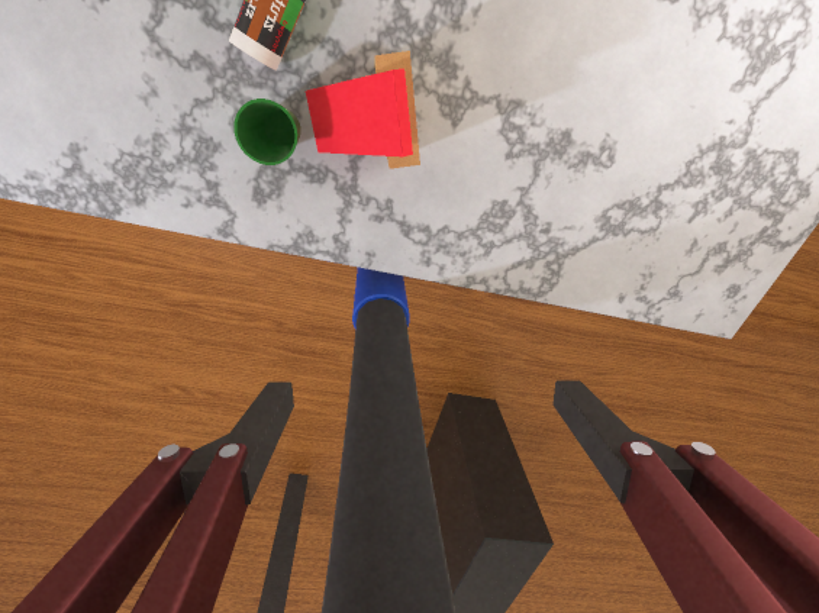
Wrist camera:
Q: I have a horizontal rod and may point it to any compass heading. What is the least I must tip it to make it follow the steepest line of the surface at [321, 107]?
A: 55°.
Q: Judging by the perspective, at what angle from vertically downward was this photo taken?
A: 31°.
